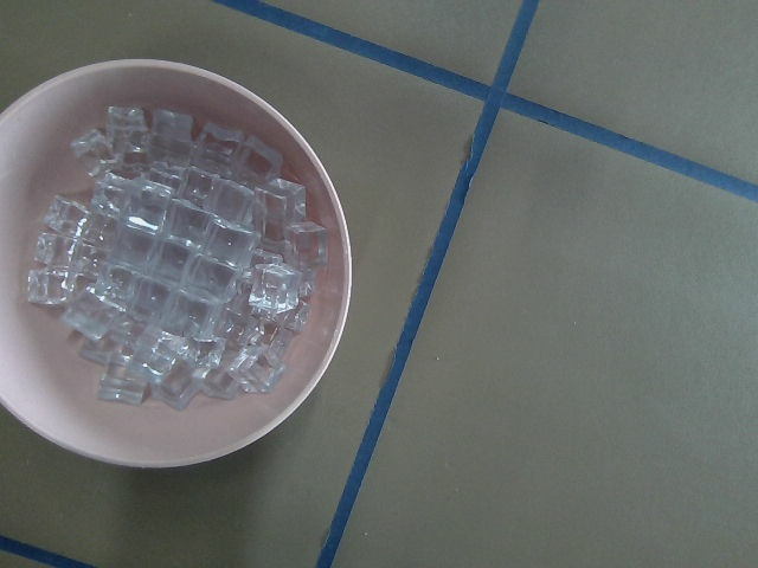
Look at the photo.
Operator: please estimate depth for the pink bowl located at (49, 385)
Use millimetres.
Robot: 307 mm
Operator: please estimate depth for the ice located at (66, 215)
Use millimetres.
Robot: 320 mm
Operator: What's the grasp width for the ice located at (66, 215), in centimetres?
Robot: 2.1 cm
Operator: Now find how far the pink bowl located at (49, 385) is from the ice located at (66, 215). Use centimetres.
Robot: 9.8 cm
